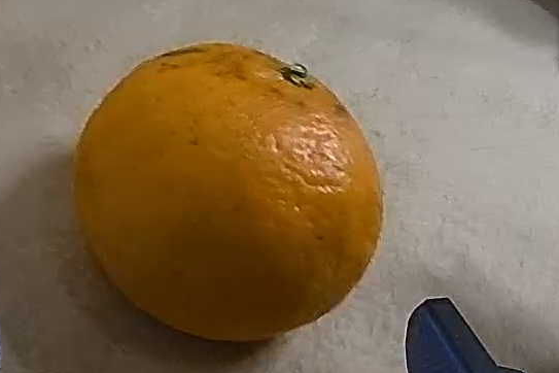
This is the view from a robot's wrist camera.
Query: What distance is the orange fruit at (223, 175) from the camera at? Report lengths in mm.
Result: Around 118 mm
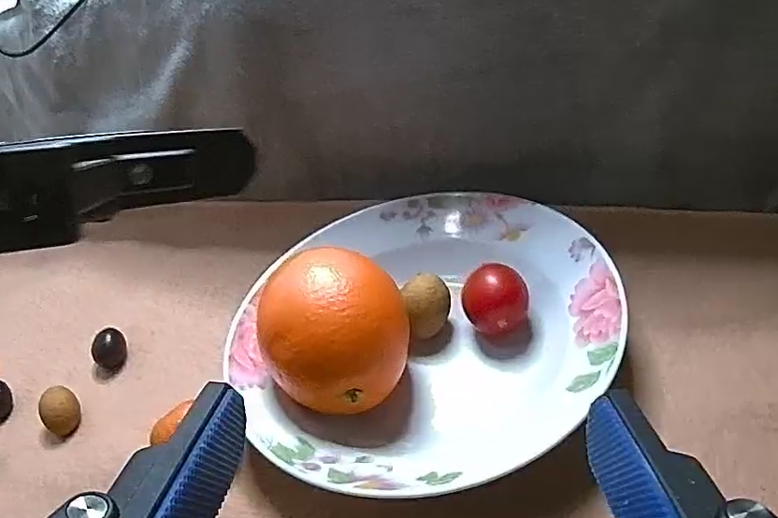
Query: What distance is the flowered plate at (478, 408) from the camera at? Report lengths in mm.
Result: Around 232 mm
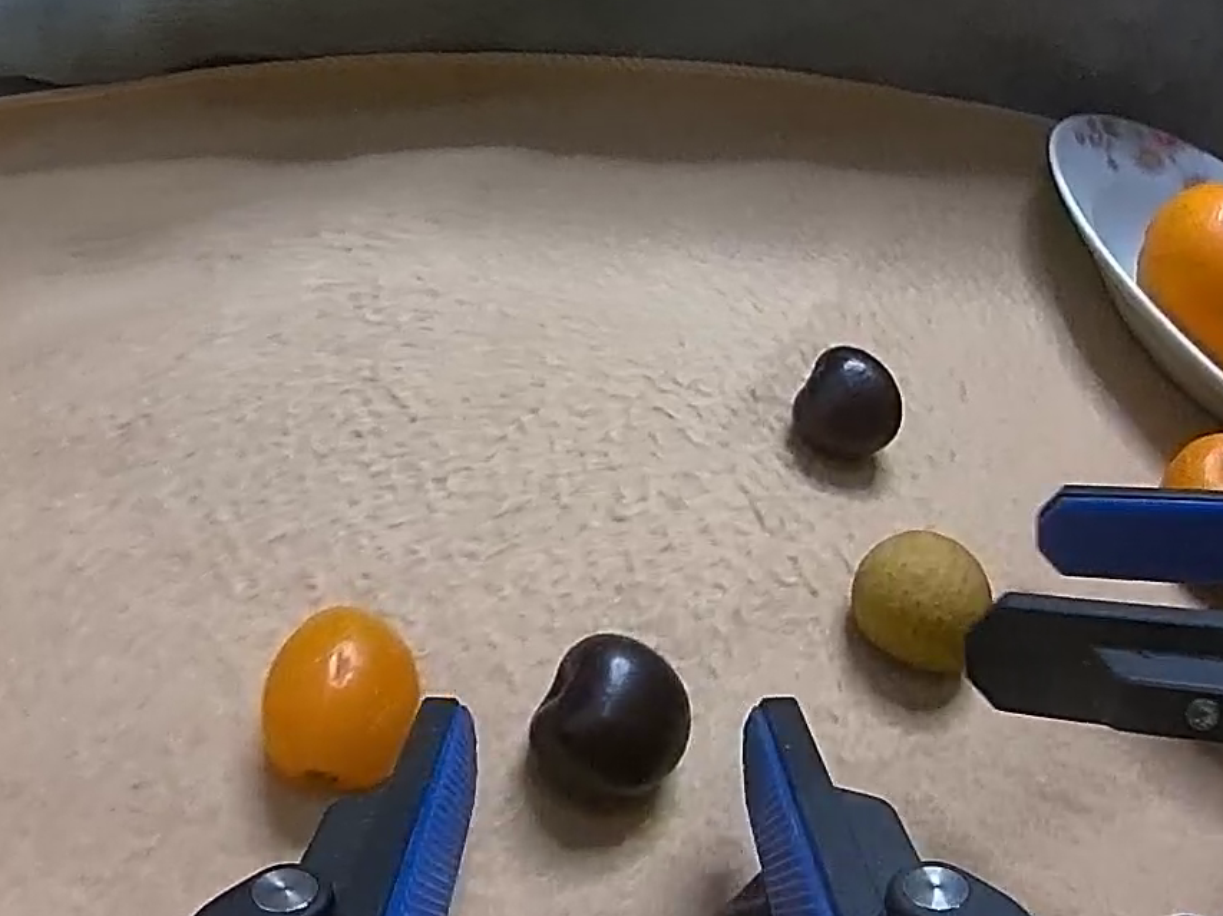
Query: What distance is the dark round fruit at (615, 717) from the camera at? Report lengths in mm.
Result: Around 125 mm
